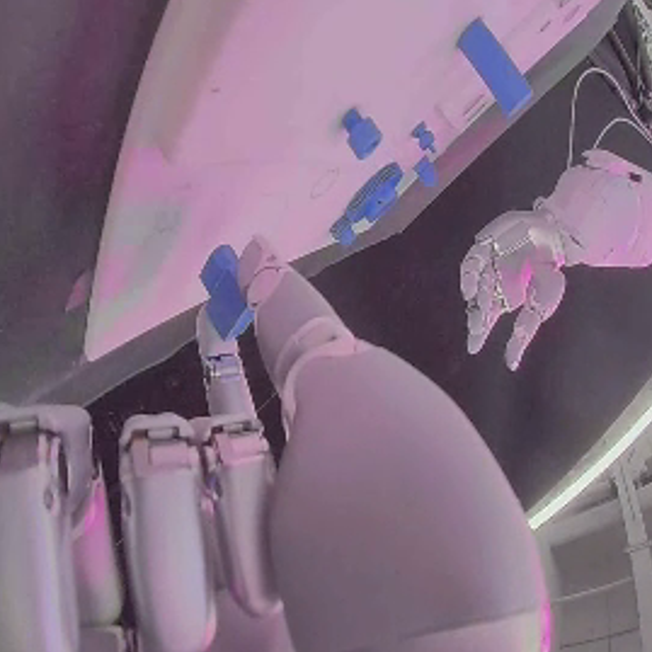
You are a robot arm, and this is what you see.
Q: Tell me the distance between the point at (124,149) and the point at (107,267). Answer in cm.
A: 4.9 centimetres
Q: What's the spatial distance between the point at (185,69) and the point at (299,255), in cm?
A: 27.2 centimetres
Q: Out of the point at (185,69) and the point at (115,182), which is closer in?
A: the point at (185,69)
